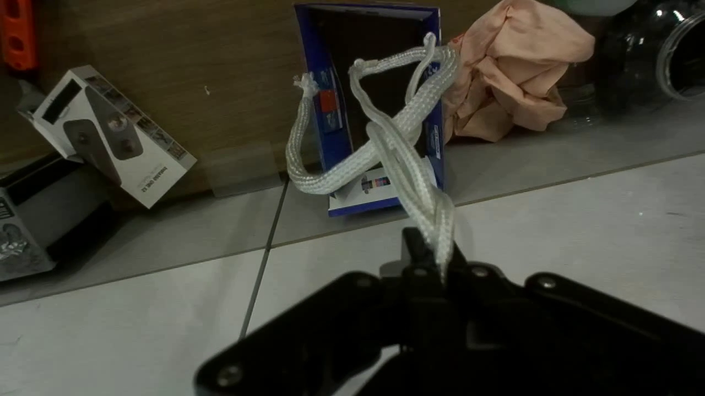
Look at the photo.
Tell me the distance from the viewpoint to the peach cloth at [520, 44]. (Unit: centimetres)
I'd estimate 60.4 centimetres.
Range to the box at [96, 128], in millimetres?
That's 672 millimetres.
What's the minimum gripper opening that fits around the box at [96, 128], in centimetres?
roughly 12.5 centimetres
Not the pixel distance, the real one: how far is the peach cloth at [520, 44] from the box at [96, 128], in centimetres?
I'd say 68.8 centimetres.
